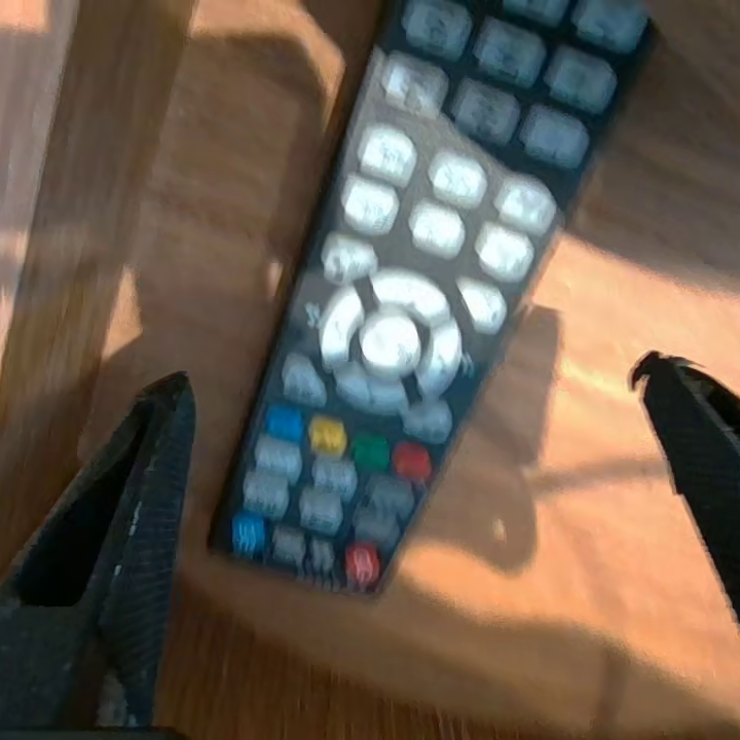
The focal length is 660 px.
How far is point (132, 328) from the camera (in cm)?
16.4
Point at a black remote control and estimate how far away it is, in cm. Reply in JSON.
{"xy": [345, 450], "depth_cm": 16.5}
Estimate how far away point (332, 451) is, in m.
0.165
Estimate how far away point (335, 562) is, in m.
0.180
